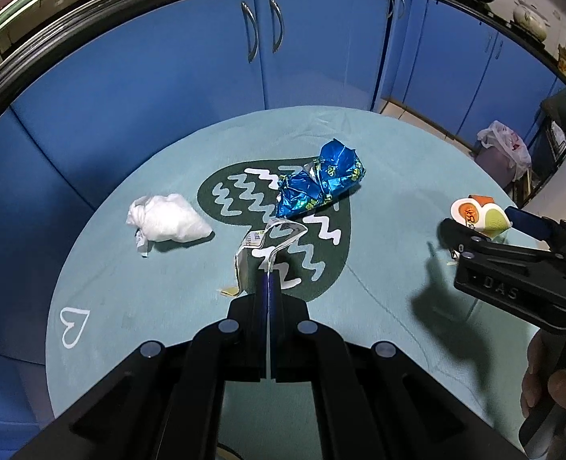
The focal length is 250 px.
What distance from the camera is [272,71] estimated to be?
1.325 ft

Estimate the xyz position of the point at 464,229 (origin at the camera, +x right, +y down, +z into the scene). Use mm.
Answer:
(124, 1, 136)

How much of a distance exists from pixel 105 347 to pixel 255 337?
162mm

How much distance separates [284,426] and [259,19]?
499 millimetres

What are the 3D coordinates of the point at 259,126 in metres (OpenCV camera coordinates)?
(-0.026, -0.118, 0.266)

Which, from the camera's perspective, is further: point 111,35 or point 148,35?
point 148,35

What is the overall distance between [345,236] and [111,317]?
0.204 meters

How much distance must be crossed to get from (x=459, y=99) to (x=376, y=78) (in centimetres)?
53.5

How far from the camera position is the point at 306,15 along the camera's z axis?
35.8 centimetres

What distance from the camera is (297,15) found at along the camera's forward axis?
34.0 centimetres

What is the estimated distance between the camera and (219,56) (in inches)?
11.54

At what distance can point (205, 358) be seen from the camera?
0.062 metres

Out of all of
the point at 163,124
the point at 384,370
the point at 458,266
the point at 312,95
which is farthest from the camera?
the point at 312,95

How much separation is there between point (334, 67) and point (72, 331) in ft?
2.484

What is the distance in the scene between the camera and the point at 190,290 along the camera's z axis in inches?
6.84

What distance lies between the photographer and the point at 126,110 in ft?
0.770

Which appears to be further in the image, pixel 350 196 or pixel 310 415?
pixel 350 196

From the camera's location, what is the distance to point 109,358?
0.469ft

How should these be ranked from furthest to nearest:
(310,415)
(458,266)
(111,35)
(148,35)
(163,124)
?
(163,124)
(148,35)
(111,35)
(310,415)
(458,266)

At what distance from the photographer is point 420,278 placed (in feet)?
0.569

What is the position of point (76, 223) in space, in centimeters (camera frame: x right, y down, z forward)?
(-28.3, -0.6, 25.4)

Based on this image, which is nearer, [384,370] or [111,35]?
[384,370]

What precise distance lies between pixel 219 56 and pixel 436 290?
15.49 inches
